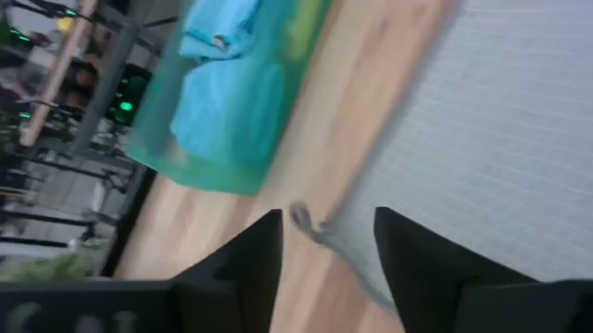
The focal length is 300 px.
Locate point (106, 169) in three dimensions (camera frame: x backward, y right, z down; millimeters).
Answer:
(-3017, -1957, 3)

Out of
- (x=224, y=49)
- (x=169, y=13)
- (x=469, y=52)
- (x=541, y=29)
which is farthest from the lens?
(x=169, y=13)

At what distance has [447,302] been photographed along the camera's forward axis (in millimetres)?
62

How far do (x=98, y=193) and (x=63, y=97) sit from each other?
95.3 cm

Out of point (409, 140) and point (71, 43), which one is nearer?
point (409, 140)

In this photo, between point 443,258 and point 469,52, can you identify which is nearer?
point 443,258

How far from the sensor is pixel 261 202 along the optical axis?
0.860ft

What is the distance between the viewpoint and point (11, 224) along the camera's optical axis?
288.7 centimetres

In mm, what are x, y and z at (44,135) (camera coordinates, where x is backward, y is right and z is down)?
(-2474, -2121, -284)

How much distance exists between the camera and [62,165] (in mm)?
2821

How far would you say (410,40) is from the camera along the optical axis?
0.21 metres

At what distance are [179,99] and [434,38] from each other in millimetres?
280

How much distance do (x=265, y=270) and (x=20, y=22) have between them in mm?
3482

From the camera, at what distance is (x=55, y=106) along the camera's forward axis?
2.37 m

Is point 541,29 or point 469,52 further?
point 469,52

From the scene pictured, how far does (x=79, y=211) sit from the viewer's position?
313.6cm

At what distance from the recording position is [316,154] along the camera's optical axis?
23.7 cm

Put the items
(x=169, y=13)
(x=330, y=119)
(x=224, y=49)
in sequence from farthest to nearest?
(x=169, y=13) > (x=224, y=49) > (x=330, y=119)

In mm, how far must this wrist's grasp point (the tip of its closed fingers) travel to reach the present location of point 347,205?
96

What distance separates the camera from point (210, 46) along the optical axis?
302 millimetres

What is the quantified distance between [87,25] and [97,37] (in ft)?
0.85

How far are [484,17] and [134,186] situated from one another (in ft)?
1.48

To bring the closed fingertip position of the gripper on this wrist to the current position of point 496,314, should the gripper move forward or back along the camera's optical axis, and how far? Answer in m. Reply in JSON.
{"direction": "back", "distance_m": 0.061}

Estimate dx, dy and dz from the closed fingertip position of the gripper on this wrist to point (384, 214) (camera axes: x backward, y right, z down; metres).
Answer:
(0.011, 0.018, -0.004)

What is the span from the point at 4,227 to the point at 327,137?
3.92 m

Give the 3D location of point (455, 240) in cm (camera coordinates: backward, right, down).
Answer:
(-15.4, 8.1, 3.6)

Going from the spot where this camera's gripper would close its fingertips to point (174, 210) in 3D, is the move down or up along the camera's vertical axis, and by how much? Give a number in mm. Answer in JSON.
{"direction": "down", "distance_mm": 31}
